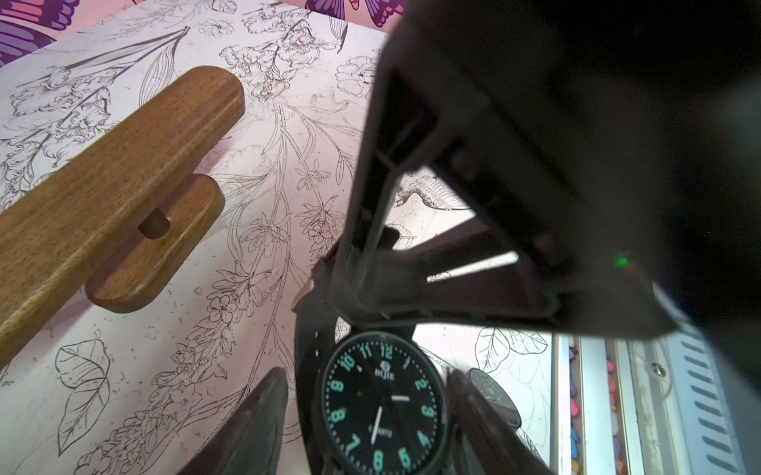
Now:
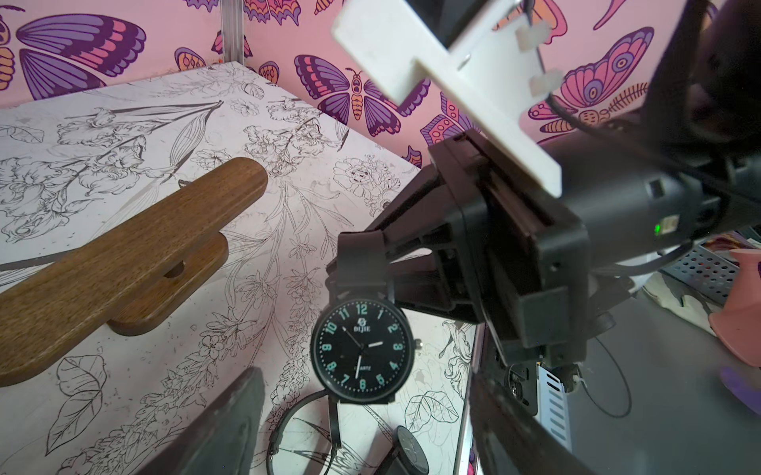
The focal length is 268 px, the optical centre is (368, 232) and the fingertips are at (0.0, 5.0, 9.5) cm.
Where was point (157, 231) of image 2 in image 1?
[100, 178]
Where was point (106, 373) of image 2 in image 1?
[109, 358]
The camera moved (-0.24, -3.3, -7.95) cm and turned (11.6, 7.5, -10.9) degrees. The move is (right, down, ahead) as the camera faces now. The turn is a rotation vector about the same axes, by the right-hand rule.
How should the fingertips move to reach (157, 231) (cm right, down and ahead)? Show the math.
In image 1: (100, 178)
Lens distortion: small
Without the rotation = (100, 178) rotated by (-11.6, -7.5, 10.9) degrees = (46, 171)
Parallax in x = 46 - 157 = -111 px
Pixels from centre = 46 - 368 = -322 px
Depth = (focal length * move right - pixels from centre * move ahead) / parallax = (268 * (-0.24) - (-322) * (-7.95)) / (-111) = (-64.32 - 2559.9) / (-111) = -2624.22 / (-111) = 23.6 cm
Right of the camera = (x - centre x) * depth / focal length = (157 - 368) * 23.6 / 268 = -18.6 cm
Down from the camera = (y - centre y) * depth / focal length = (231 - 232) * 23.6 / 268 = -0.1 cm
Offset = (right, down, depth) - fingertips = (-18.6, -0.1, 23.6) - (0.0, 5.0, 9.5) = (-18.6, -5.1, 14.1) cm
Would closing now pinch that exact spot? no
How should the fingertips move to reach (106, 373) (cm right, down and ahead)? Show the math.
In image 1: (109, 358)
Lens distortion: small
Without the rotation = (109, 358) rotated by (-11.6, -7.5, 10.9) degrees = (-42, 388)
Parallax in x = -42 - 106 = -148 px
Pixels from centre = -42 - 368 = -410 px
Depth = (focal length * move right - pixels from centre * move ahead) / parallax = (268 * (-0.24) - (-410) * (-7.95)) / (-148) = (-64.32 - 3259.5) / (-148) = -3323.82 / (-148) = 22.5 cm
Right of the camera: about -22.0 cm
Down from the camera: about 11.2 cm
Offset = (right, down, depth) - fingertips = (-22.0, 11.2, 22.5) - (0.0, 5.0, 9.5) = (-22.0, 6.2, 13.0) cm
Would closing now pinch that exact spot? no
